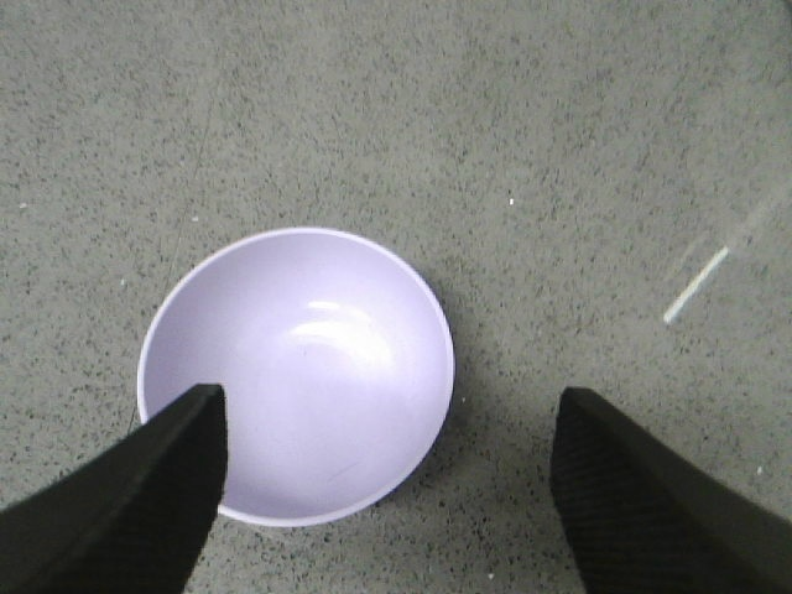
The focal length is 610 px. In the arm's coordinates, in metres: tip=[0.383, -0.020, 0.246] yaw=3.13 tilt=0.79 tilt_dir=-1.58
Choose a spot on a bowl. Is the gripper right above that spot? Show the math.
Bowl: at (323, 334)
Where the gripper would land: (386, 492)
Gap right in the image ~ -0.034 m
Gap up in the image ~ 0.081 m
Image right, in the arm's axes = (cos(yaw), sin(yaw)) = (cos(3.13), sin(3.13)) = (-1.000, 0.012)
Image up, in the arm's axes = (-sin(yaw), cos(yaw)) = (-0.012, -1.000)
Move = gap right * image right + gap up * image up = -0.034 * (-1.000, 0.012) + 0.081 * (-0.012, -1.000) = (0.033, -0.081) m
New position = tip + move = (0.383, -0.020) + (0.033, -0.081) = (0.416, -0.101) m
Length of the move = sqrt(0.033**2 + (-0.081)**2) = 0.087 m
Lined up (within 0.02 m)? 0.087 >= 0.02, so no
